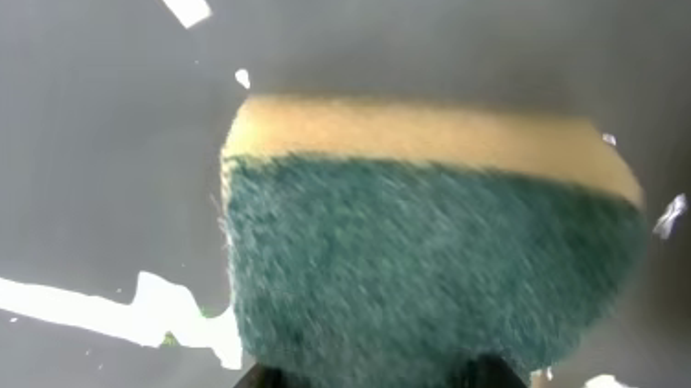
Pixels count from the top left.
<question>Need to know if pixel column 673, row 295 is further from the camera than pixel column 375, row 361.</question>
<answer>yes</answer>
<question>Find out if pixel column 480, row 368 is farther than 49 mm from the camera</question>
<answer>yes</answer>
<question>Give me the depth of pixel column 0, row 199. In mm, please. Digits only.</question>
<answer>108</answer>
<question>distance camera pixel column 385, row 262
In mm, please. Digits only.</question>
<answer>79</answer>
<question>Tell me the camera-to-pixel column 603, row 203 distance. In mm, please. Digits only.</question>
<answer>79</answer>
